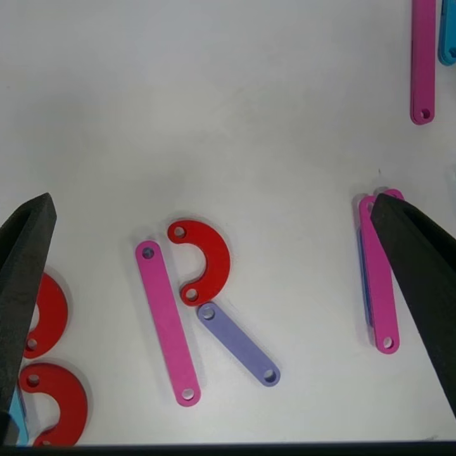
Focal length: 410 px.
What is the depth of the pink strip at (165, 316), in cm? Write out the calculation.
True span ≈ 13.2 cm
Opposite edges: (144, 241), (191, 405)
Span in the image = sqrt((191 - 144)^2 + (405 - 241)^2) = 171 px
Distance from the camera = focal length * true span / span in the image = 410 * 13.2 / 171 = 31.6 cm
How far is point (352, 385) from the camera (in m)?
0.34
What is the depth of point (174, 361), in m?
0.32
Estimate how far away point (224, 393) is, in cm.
32.8
